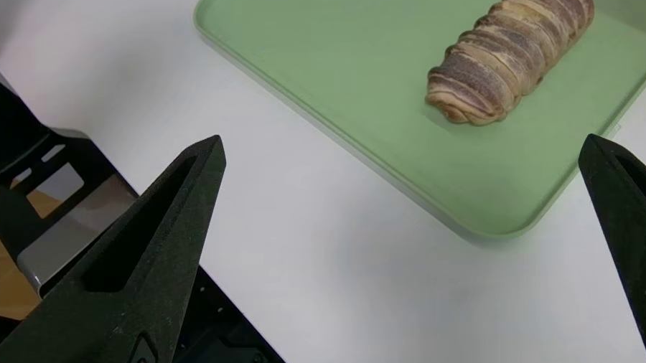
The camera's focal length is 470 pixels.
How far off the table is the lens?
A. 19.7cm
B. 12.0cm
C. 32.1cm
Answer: C. 32.1cm
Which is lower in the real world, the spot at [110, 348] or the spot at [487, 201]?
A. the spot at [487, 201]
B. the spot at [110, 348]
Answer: A. the spot at [487, 201]
